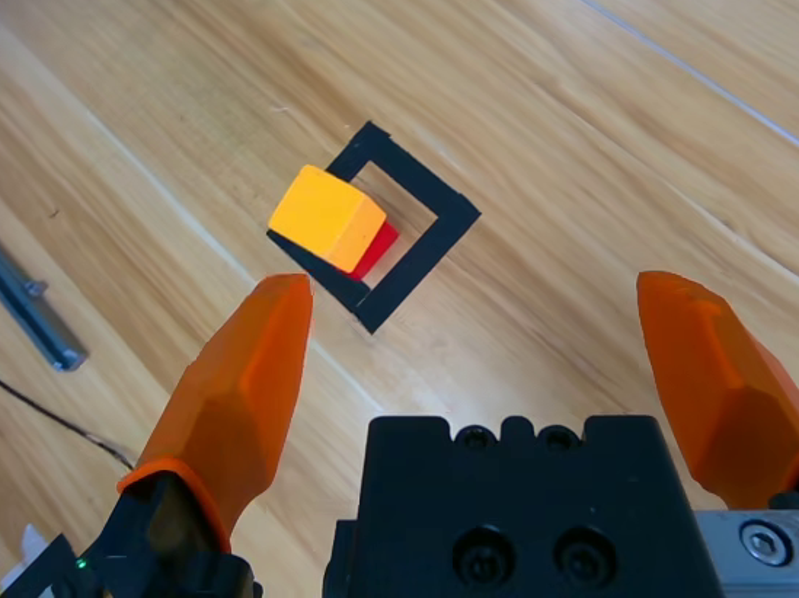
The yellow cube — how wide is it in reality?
Best guess: 5.1 centimetres.
